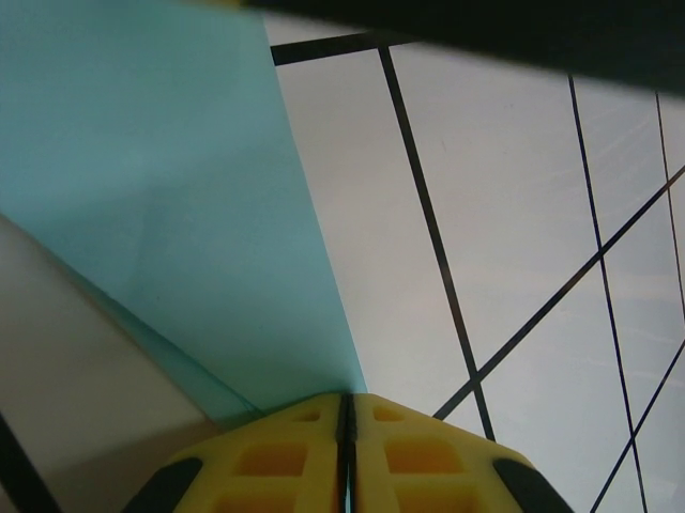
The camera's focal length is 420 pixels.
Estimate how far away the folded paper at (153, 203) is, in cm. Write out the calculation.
Actual span ≈ 4.9 cm
Endpoints: (34, 238), (299, 162)
Span in the image = √((299 − 34)² + (238 − 162)²) = 276 px
Distance from the camera = focal length × actual span ÷ span in the image = 420 × 4.9 ÷ 276 = 7.5 cm
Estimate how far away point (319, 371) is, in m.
0.092
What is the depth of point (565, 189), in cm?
16.4
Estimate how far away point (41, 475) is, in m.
0.063
